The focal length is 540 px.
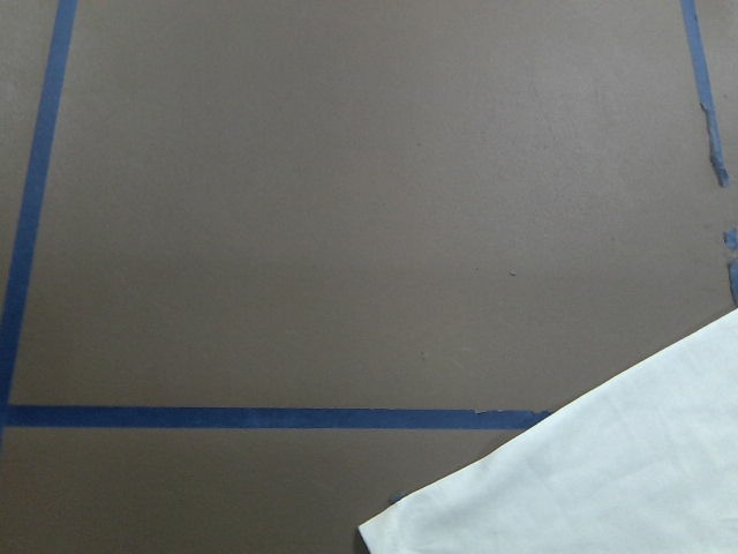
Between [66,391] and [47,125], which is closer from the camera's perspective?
[66,391]

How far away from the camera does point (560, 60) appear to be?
13.59 inches

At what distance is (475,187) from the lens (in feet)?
1.030

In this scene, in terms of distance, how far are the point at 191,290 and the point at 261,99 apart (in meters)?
0.117

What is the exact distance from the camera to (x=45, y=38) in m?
0.298

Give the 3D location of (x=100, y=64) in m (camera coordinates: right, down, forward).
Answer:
(-0.150, -0.121, 0.299)

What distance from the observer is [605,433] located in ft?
0.943

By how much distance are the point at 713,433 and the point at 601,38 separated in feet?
0.834

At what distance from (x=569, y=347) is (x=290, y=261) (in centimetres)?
16.1

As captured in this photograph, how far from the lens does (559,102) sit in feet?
1.106

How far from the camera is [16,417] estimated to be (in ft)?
0.821

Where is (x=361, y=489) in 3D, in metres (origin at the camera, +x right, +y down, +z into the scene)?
(-0.004, 0.103, 0.264)

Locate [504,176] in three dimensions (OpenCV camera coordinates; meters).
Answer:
(0.080, -0.062, 0.318)

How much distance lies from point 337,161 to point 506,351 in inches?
5.60

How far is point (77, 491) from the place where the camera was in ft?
0.808

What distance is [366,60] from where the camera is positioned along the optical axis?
1.063ft

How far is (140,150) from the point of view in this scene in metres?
0.290

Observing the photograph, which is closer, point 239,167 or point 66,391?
point 66,391

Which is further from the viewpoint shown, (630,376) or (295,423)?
(630,376)

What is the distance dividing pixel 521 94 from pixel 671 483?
0.239 metres

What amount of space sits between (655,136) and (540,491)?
0.757ft
